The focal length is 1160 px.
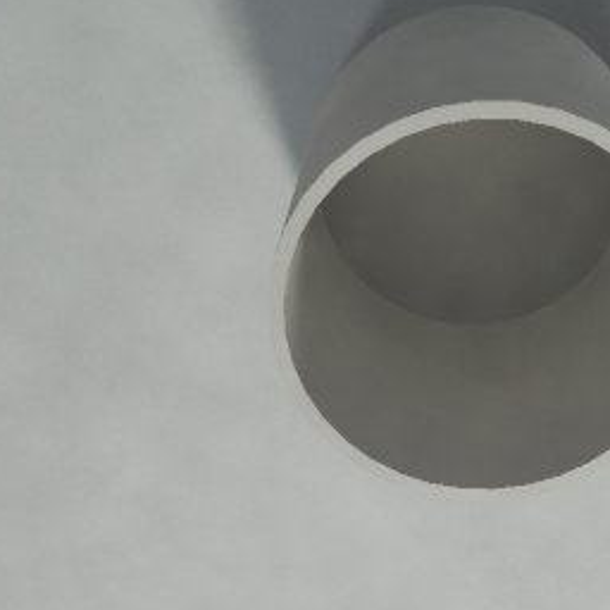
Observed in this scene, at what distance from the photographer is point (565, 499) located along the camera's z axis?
32.6 centimetres

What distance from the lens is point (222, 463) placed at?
13.05 inches

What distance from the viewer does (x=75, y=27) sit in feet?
0.931

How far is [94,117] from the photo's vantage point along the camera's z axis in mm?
292

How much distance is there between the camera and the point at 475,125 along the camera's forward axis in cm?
27.9

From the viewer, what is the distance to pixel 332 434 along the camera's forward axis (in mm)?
229
